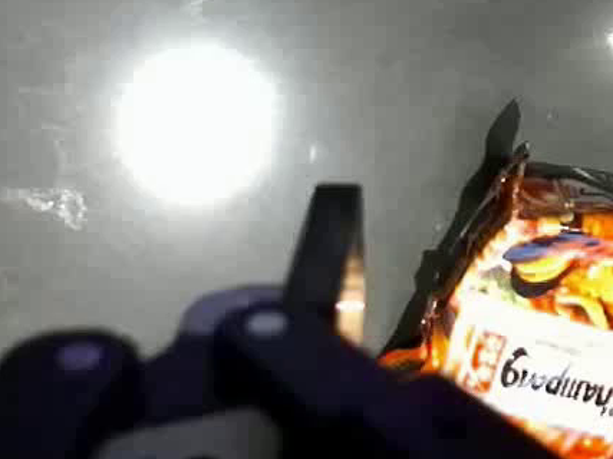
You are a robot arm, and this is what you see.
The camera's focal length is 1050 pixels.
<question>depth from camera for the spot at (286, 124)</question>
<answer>Roughly 0.483 m from the viewpoint.</answer>
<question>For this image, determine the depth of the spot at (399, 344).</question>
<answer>Depth: 0.527 m.</answer>
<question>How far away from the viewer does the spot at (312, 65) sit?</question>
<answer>Its depth is about 0.474 m.</answer>
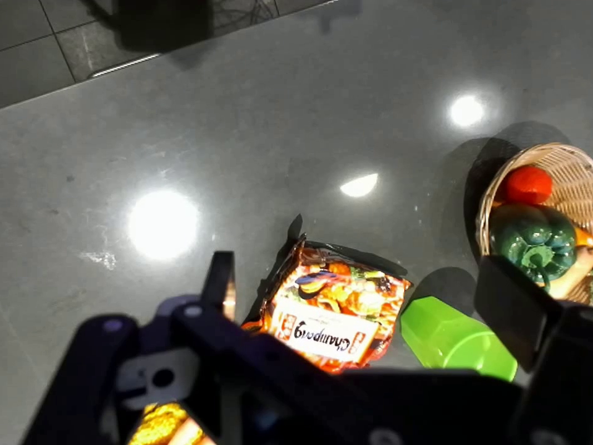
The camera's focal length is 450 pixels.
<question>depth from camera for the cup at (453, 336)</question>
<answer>Roughly 0.474 m from the viewpoint.</answer>
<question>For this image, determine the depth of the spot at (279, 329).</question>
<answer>Depth: 0.484 m.</answer>
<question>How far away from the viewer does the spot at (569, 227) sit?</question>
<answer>Its depth is about 0.464 m.</answer>
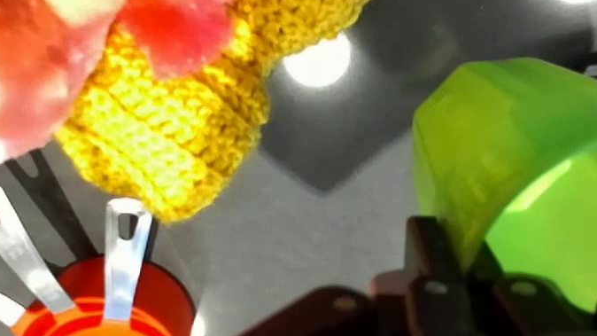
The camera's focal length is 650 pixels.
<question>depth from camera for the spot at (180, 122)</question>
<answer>Roughly 0.266 m from the viewpoint.</answer>
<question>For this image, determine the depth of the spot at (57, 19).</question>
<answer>Depth: 0.215 m.</answer>
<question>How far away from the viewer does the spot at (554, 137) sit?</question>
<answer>Its depth is about 0.141 m.</answer>
